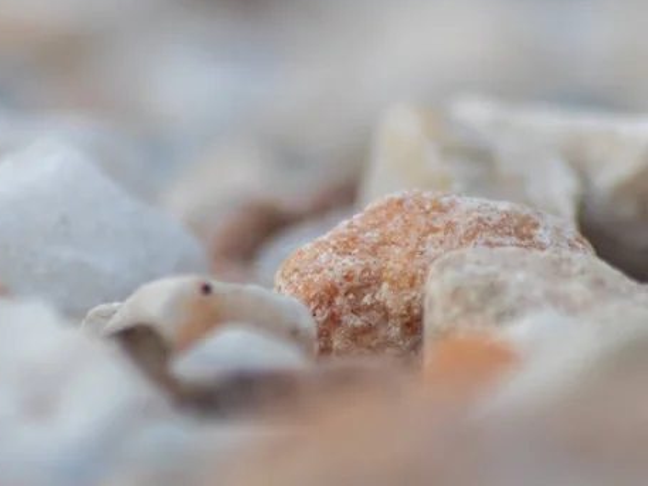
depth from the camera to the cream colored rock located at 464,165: 7.5 inches
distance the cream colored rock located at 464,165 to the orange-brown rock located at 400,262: 1.7 inches
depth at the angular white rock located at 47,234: 6.7 inches
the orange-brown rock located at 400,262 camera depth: 5.8 inches
